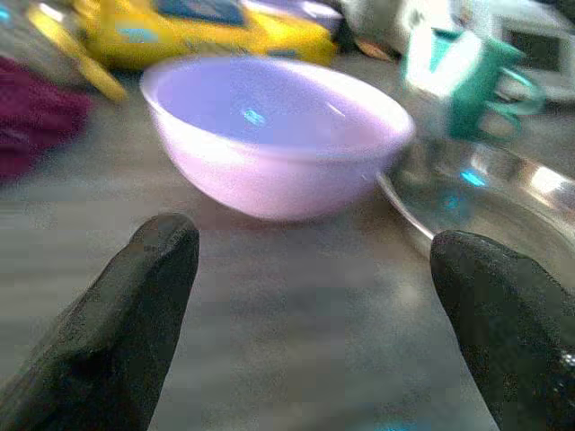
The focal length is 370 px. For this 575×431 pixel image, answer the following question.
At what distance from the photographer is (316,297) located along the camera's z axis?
6.81 inches

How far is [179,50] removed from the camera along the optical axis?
0.340 meters

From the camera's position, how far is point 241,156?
15.0 cm

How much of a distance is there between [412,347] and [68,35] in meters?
0.284

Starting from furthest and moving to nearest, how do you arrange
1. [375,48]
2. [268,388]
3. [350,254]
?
[375,48] → [350,254] → [268,388]

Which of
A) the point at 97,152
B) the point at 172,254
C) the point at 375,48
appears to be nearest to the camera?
the point at 172,254

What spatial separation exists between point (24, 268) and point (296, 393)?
0.430 ft

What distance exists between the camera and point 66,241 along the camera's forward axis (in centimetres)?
17.8

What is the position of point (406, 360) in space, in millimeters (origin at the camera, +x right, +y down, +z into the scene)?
(49, 60, 154)

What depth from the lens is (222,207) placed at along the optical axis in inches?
8.47

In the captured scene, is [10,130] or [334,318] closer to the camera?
[334,318]

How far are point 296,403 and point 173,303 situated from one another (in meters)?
0.075

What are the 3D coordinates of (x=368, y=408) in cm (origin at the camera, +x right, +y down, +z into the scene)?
(2.9, 7.1, 13.6)

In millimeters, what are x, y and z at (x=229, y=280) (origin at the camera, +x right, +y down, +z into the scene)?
(-29, 30, 174)

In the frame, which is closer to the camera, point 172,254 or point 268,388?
point 172,254

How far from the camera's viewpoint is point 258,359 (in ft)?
0.472

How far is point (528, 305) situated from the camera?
64 mm

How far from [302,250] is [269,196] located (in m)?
0.044

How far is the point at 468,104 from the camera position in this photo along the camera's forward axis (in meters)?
0.272

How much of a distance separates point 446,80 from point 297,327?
0.722 ft

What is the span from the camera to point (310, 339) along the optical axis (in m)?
0.155

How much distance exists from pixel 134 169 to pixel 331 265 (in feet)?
0.462

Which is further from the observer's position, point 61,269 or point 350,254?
point 350,254
